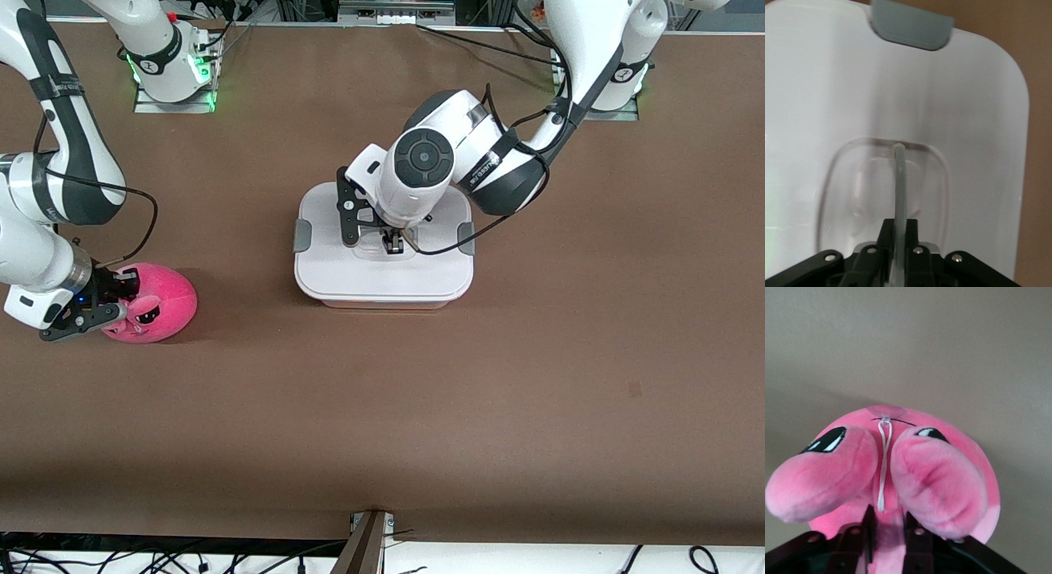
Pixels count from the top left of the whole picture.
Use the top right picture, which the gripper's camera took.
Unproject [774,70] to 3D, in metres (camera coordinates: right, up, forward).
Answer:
(-0.122, 0.067, 0.213)

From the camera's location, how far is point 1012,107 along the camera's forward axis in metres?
0.308

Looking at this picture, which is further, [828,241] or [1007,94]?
[1007,94]

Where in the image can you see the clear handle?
(899, 179)

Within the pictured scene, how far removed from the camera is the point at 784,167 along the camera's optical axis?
0.700 feet

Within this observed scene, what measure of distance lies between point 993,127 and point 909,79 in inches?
4.83

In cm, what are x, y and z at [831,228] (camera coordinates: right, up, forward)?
(-7.3, -8.1, 22.0)

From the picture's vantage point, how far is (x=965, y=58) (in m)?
0.279

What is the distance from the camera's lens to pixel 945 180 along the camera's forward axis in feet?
0.887

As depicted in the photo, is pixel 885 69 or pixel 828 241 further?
pixel 885 69

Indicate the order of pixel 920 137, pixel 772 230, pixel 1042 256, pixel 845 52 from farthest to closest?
pixel 1042 256, pixel 920 137, pixel 845 52, pixel 772 230

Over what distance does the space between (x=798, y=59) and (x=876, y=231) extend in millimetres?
181

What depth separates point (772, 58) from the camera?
213 millimetres

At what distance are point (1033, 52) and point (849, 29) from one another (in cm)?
29.5

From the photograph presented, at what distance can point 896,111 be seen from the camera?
25.2 cm

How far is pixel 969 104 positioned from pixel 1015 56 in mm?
151

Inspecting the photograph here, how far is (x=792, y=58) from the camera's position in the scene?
0.219 metres

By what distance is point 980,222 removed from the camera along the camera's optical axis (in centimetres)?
28.2
